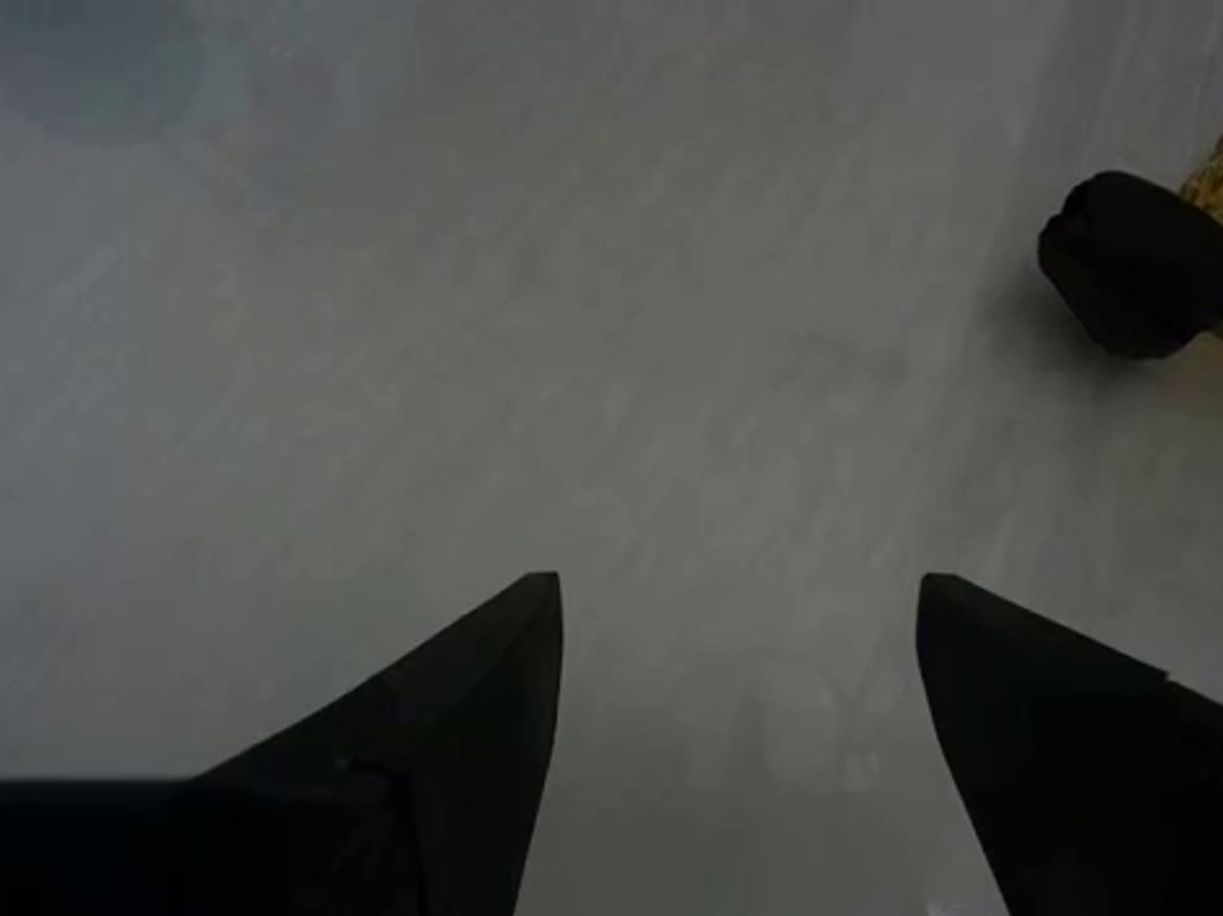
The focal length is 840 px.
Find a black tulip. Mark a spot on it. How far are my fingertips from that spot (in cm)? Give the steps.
Where the fingertips would meet: at (746, 619), depth: about 11.0 cm
Black tulip: at (1141, 259), depth: about 18.4 cm
Forward = object depth - fingertip depth = 18.4 - 11.0 = 7.4 cm
Right of the fingertips: about 9.5 cm
Down from the fingertips: about -6.7 cm
Straight-line distance = sqrt(forward^2 + right^2 + down^2) = sqrt(7.4^2 + 9.5^2 + (-6.7)^2) = 13.8 cm
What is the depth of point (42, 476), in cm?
18.5
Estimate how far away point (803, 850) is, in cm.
17.0
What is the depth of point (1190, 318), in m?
0.187
